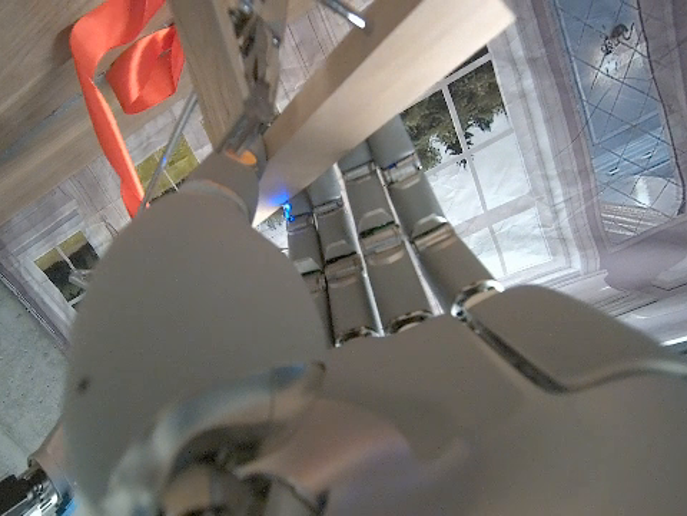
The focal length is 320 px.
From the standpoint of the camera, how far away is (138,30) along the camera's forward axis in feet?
0.912

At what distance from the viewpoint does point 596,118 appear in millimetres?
630

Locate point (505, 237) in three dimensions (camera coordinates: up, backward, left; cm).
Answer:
(3.7, -69.4, -31.6)

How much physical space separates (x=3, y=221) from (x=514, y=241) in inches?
44.03

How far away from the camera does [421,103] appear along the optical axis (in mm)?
611

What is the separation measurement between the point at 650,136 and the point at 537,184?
0.586 ft

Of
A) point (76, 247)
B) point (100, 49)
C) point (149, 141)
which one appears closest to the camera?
point (100, 49)

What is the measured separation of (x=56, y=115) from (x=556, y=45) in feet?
2.499

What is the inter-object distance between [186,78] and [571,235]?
759mm

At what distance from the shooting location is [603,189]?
2.188ft

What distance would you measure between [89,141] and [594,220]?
0.935m

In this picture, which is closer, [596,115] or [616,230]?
[596,115]

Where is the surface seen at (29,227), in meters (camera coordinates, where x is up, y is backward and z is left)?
(0.068, -0.657, 0.750)

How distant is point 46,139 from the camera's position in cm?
39.3

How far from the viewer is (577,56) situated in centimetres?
60.4

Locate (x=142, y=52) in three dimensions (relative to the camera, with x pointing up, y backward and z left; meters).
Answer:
(0.211, -0.331, 0.226)

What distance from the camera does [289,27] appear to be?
0.565 meters

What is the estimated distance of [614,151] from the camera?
646 millimetres

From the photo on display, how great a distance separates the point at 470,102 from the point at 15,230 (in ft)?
3.370

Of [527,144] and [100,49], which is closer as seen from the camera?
[100,49]

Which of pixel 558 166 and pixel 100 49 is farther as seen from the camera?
pixel 558 166

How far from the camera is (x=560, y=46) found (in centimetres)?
59.8

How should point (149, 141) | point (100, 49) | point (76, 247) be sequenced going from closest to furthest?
point (100, 49) → point (149, 141) → point (76, 247)
